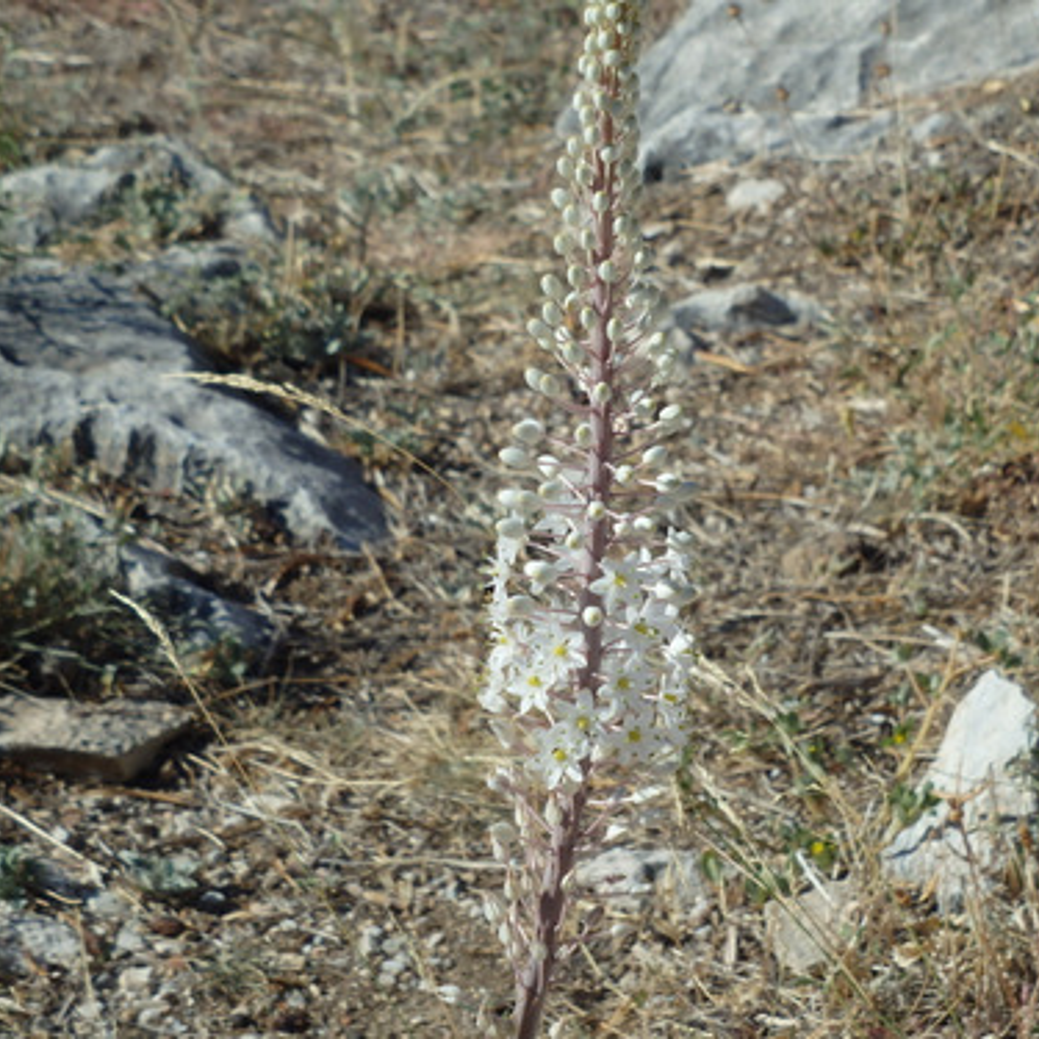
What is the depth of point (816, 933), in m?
3.197
